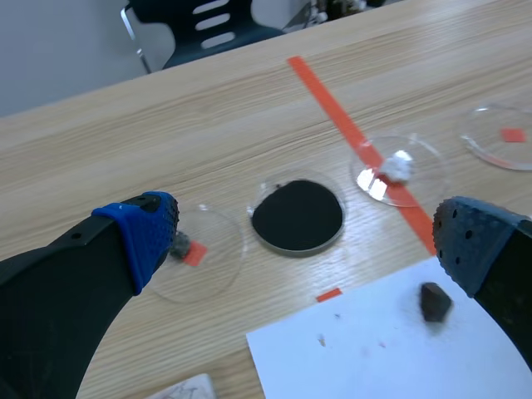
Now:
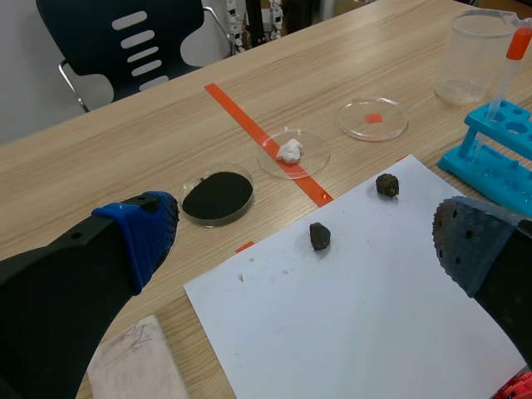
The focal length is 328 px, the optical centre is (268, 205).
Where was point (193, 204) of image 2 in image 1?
[265, 219]
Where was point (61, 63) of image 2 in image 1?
[125, 7]
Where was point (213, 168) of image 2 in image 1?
[293, 172]
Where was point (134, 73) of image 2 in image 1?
[198, 27]
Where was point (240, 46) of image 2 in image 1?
[314, 5]
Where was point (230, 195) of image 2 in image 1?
[314, 217]
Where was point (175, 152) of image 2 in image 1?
[247, 142]
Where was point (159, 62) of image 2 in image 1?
[227, 16]
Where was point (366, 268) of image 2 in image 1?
[498, 364]
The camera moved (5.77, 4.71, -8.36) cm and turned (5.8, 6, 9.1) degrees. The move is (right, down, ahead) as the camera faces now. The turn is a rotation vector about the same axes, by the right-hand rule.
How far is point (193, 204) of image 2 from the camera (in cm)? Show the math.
Same point in image 1: (265, 219)
Lens distortion: small
Without the rotation = (265, 219) rotated by (-5.8, -6, -9.1) degrees = (235, 256)
Disparity in y = 256 − 204 = 52 px
Pixels from centre = 256 − 205 = 51 px
Depth = (focal length × move down − pixels from centre × move ahead) ÷ disparity = (328 × 4.71 − 51 × (-8.36)) ÷ 52 = (1544.88 − (-426.36)) ÷ 52 = 1971.24 ÷ 52 = 37.9 cm
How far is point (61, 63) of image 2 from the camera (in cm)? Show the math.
Same point in image 1: (125, 7)
Lens distortion: small
Without the rotation = (125, 7) rotated by (-5.8, -6, -9.1) degrees = (63, 67)
Disparity in y = 67 − 63 = 4 px, too small to triangulate
Depth ≈ 88.6 cm
